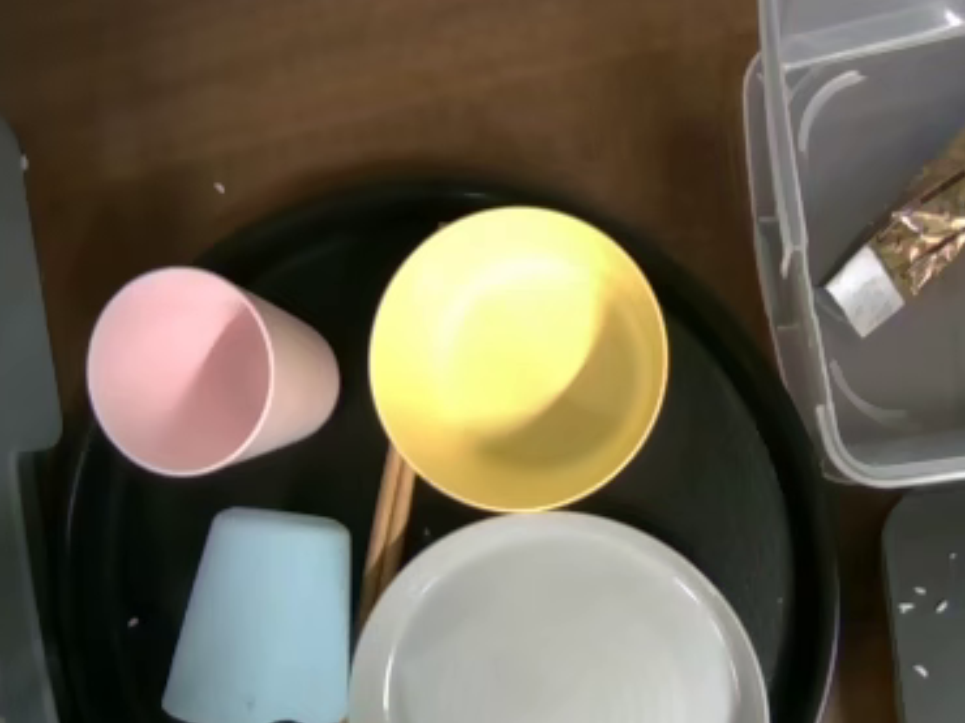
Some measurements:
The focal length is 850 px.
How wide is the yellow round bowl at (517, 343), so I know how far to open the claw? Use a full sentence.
The real width of the yellow round bowl at (517, 343) is roughly 12.6 centimeters.
